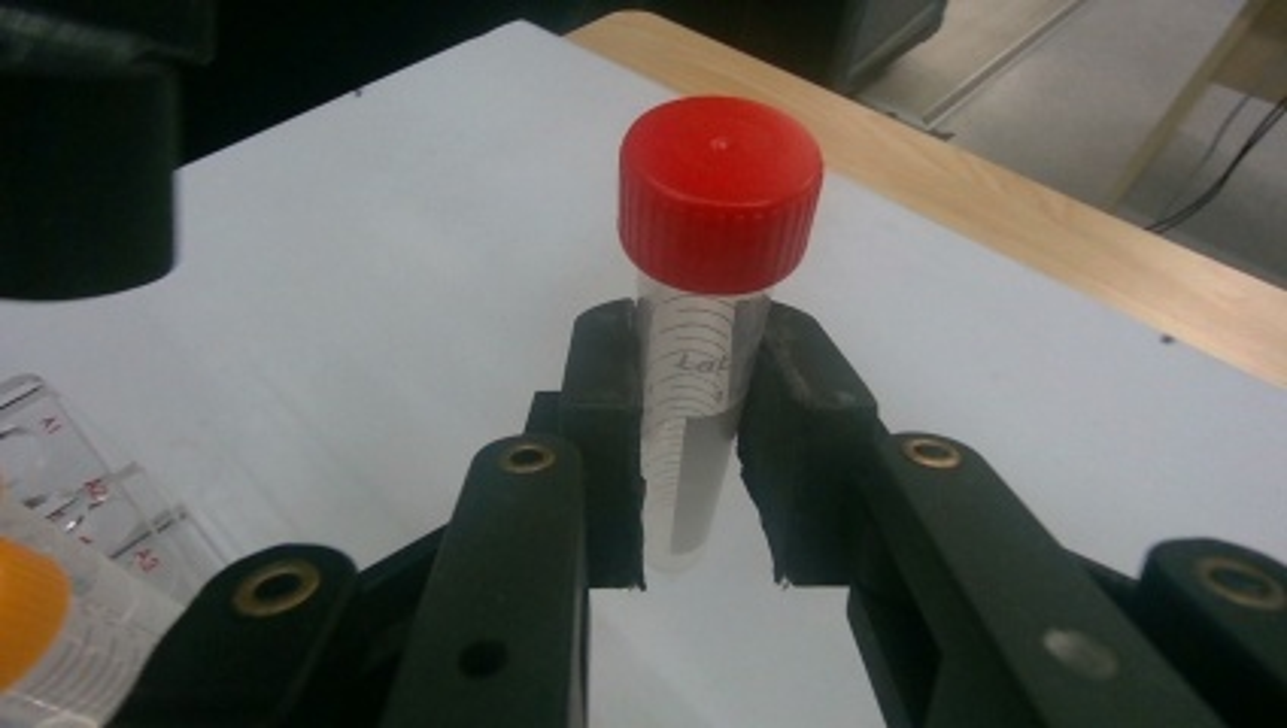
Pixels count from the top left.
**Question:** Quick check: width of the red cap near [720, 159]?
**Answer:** around 0.7 inches

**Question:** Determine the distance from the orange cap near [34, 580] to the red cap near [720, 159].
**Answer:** around 4.0 inches

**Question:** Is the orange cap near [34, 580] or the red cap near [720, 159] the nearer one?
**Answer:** the red cap

